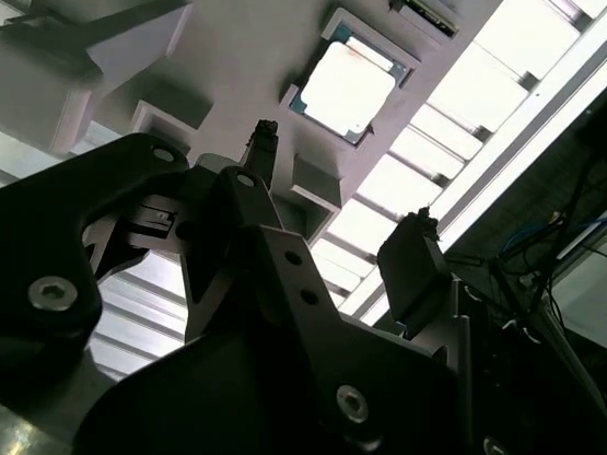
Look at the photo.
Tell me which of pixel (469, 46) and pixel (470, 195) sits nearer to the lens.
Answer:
pixel (469, 46)
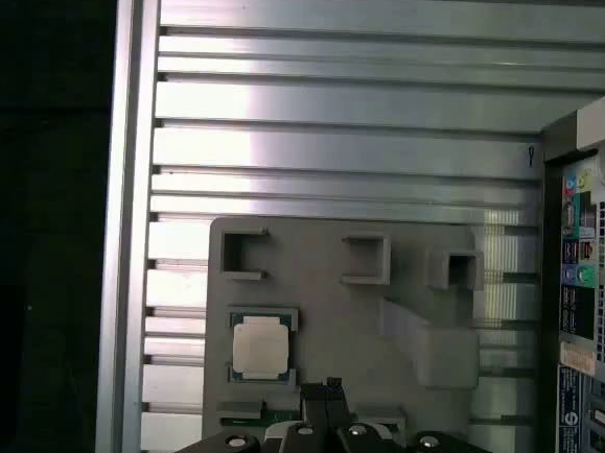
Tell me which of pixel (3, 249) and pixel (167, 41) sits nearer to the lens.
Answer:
pixel (167, 41)
